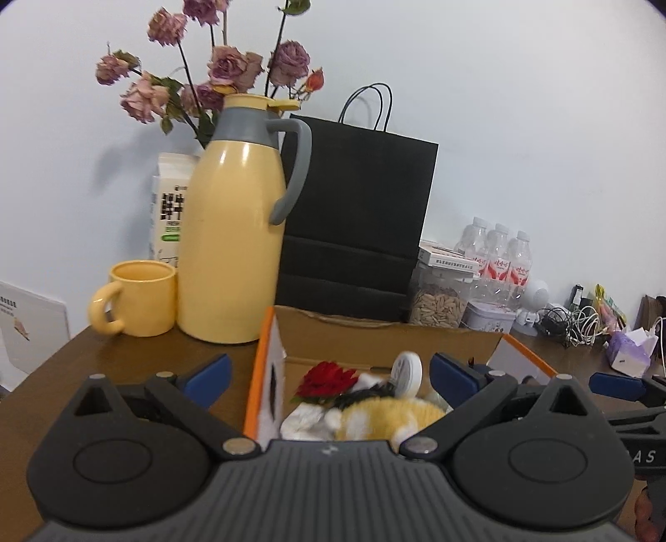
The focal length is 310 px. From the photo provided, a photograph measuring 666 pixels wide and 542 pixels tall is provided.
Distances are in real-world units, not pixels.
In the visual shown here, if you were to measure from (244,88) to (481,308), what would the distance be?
0.537m

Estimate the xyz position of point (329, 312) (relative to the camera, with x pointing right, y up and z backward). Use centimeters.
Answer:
(-0.3, -5.5, -51.7)

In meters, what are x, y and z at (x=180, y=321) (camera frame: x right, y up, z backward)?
(-0.199, -0.056, -0.373)

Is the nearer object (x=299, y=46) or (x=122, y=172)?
(x=299, y=46)

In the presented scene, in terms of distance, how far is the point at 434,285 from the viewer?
1.689 ft

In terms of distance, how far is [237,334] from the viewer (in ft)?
1.217

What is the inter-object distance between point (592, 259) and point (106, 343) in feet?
3.563

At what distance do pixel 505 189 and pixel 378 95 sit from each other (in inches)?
13.56

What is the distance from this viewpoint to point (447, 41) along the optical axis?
0.498 m

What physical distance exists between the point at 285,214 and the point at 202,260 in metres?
0.111

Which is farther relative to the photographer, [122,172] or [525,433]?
[122,172]

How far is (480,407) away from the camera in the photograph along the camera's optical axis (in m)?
0.072

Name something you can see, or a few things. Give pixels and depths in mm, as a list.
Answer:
- black paper bag (353,216): 491 mm
- yellow mug (142,299): 323 mm
- yellow thermos jug (233,242): 341 mm
- white round disc (407,368): 233 mm
- yellow plush toy (386,411): 192 mm
- orange-edged cardboard box (266,346): 254 mm

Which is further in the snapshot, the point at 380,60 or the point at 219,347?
the point at 380,60

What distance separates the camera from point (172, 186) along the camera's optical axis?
39.1 cm

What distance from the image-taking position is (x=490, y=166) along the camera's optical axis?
58.3 cm

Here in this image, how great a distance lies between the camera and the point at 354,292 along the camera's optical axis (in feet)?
1.682

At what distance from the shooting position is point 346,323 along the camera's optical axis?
0.355 meters
